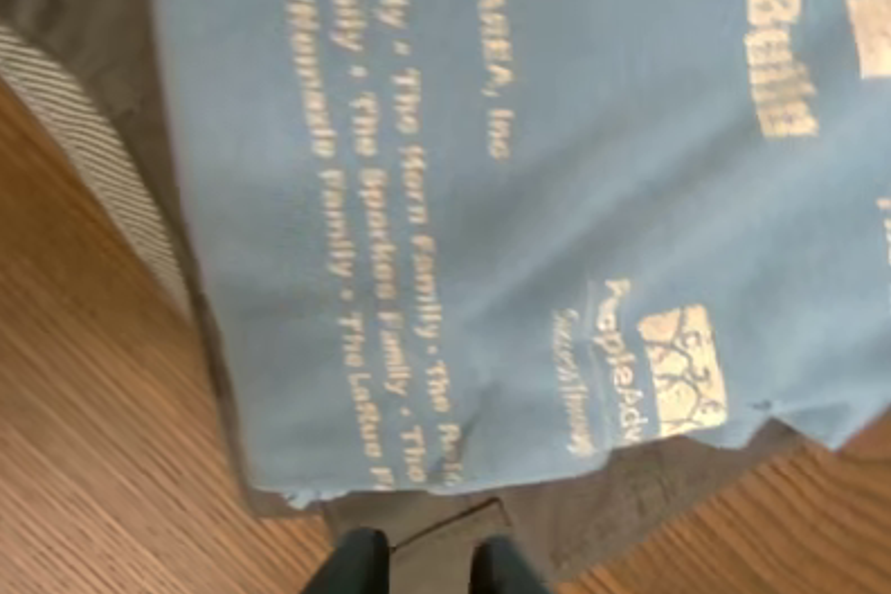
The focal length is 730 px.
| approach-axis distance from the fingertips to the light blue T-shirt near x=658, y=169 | 8 cm |
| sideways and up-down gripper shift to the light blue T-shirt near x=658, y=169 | right by 5 cm; up by 3 cm |
